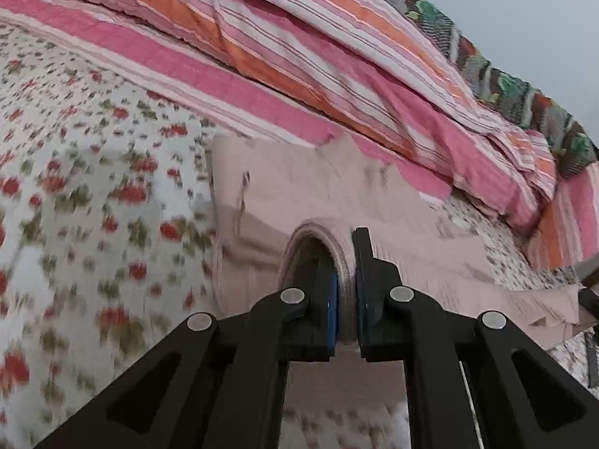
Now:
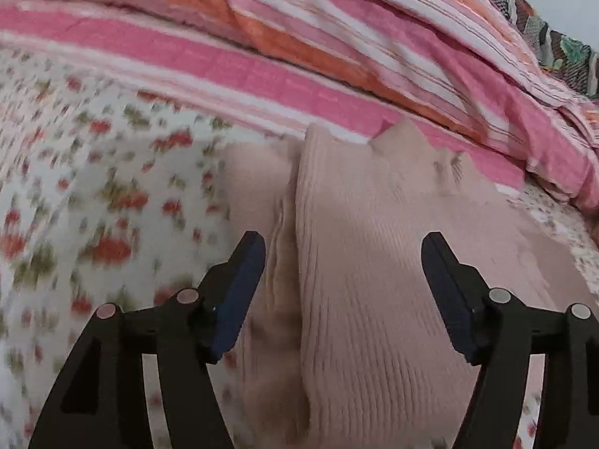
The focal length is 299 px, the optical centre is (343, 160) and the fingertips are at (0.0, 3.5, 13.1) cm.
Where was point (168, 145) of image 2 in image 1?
[170, 132]
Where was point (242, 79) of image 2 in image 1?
[224, 91]
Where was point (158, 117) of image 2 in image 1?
[162, 112]
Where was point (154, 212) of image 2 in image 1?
[162, 175]
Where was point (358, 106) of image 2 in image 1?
[309, 121]
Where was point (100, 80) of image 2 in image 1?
[117, 77]
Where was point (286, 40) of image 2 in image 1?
[260, 64]
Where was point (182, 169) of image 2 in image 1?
[180, 150]
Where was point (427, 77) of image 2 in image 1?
[366, 102]
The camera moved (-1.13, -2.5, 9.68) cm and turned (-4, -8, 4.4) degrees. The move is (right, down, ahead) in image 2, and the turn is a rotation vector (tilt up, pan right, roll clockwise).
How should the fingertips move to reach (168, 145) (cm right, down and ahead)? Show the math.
In image 1: (170, 132)
Lens distortion: too large to triangulate
Depth ~ 20.1 cm
Right of the camera ~ -13.4 cm
Down from the camera ~ -1.2 cm
From the fingertips = (right, down, depth) - fingertips = (-13.4, -1.2, 20.1) - (0.0, 3.5, 13.1) = (-13.4, -4.7, 7.0) cm
Between the fingers? no
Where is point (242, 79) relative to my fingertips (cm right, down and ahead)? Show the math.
In image 1: (224, 91)
Lens distortion: too large to triangulate
Depth ~ 28.7 cm
Right of the camera ~ -10.4 cm
Down from the camera ~ -8.3 cm
From the fingertips = (right, down, depth) - fingertips = (-10.4, -8.3, 28.7) - (0.0, 3.5, 13.1) = (-10.4, -11.8, 15.6) cm
Between the fingers? no
